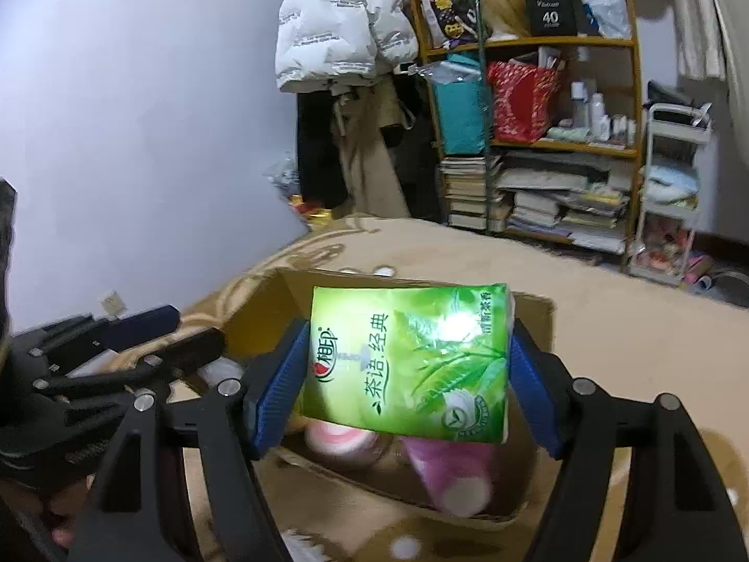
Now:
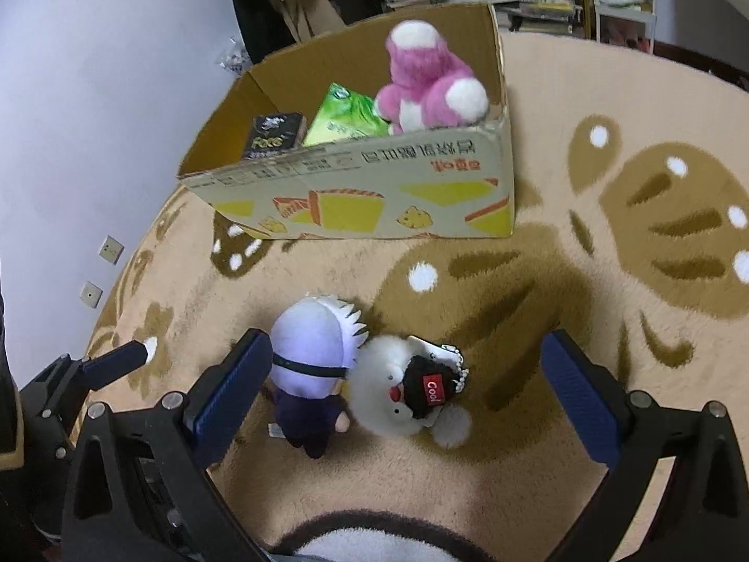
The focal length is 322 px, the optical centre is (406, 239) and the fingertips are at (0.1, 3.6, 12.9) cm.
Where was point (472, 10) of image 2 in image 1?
[534, 304]
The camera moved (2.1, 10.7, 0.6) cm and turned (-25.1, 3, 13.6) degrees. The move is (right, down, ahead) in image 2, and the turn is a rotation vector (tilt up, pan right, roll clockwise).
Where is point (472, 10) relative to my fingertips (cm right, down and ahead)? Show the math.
In image 1: (534, 304)
Lens distortion: too large to triangulate
Depth ≈ 19.3 cm
Right of the camera ≈ 4.9 cm
Down from the camera ≈ -17.2 cm
From the fingertips = (right, down, depth) - fingertips = (4.9, -17.2, 19.3) - (0.1, 3.6, 12.9) = (4.8, -20.8, 6.4) cm
Would closing now pinch that exact spot? no
